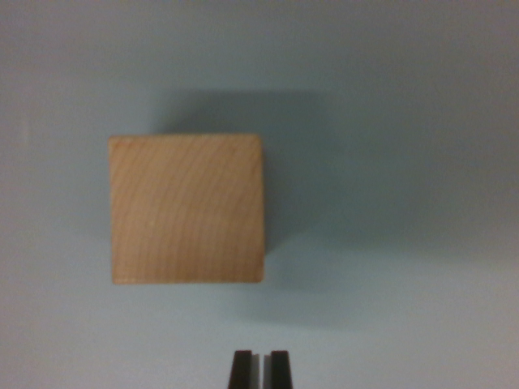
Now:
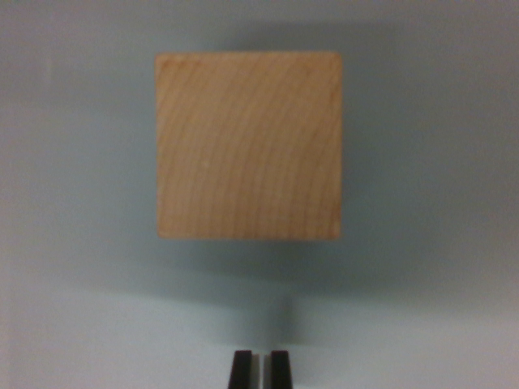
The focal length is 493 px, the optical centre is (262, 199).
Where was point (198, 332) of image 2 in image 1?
[157, 354]
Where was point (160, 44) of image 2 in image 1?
[119, 110]
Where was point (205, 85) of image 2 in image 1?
[150, 161]
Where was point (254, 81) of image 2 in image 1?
[189, 158]
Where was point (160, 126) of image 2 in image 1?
[114, 195]
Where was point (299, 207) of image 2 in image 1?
[229, 257]
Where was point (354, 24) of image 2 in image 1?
[284, 92]
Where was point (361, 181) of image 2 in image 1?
[293, 223]
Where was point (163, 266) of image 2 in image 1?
[126, 298]
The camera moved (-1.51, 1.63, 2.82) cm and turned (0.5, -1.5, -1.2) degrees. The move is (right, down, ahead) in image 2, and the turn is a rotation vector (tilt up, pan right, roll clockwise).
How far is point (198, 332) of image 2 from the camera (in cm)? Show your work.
Match in image 1: (157, 354)
Lens distortion: small
Without the rotation = (157, 354) rotated by (-0.5, 1.5, 1.2) degrees = (167, 356)
Parallax in x = 167 - 198 = -31 px
Pixels from centre = 167 - 262 = -95 px
Depth = (focal length * move right - pixels from centre * move ahead) / parallax = (493 * (-1.51) - (-95) * 2.82) / (-31) = (-744.43 - (-267.9)) / (-31) = -476.53 / (-31) = 15.4 cm
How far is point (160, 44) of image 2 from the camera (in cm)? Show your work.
Match in image 1: (119, 110)
Lens distortion: small
Without the rotation = (119, 110) rotated by (-0.5, 1.5, 1.2) degrees = (135, 112)
Parallax in y = 112 - 44 = 68 px
Pixels from centre = 112 - 199 = -87 px
Depth = (focal length * move down - pixels from centre * move ahead) / parallax = (493 * 1.63 - (-87) * 2.82) / 68 = (803.59 - (-245.34)) / 68 = 1048.93 / 68 = 15.4 cm
